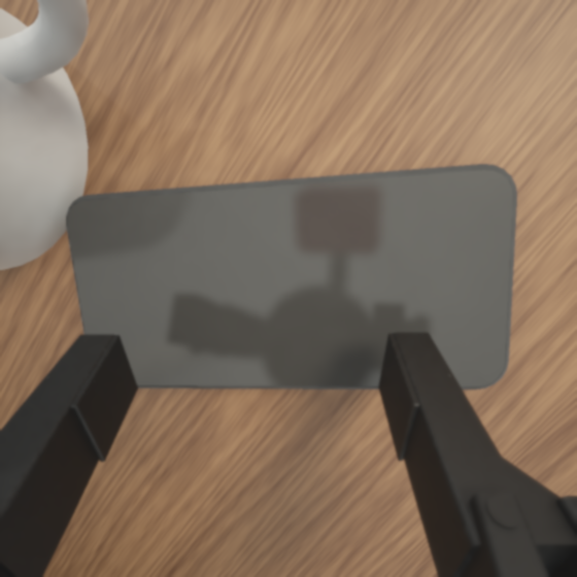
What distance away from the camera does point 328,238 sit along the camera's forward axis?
0.357ft

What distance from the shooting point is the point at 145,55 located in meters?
0.114

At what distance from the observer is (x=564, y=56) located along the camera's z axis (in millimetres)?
99

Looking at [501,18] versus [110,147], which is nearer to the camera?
[501,18]

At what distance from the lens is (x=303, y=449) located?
132 mm

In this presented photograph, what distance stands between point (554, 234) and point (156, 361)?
13.5 centimetres

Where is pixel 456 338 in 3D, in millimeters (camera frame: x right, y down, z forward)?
(52, 15, 109)

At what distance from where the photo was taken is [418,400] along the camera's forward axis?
75mm

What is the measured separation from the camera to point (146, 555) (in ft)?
0.494

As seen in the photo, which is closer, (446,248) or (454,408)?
(454,408)

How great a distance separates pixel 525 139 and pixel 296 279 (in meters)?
0.080

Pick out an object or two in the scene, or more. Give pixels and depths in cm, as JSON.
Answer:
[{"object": "phone", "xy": [301, 276], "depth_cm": 11.2}]

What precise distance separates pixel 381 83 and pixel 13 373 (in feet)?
0.567

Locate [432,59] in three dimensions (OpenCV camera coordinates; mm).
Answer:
(42, -67, 104)

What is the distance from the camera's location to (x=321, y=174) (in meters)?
0.114

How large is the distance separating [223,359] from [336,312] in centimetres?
4.2

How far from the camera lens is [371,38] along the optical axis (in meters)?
0.105
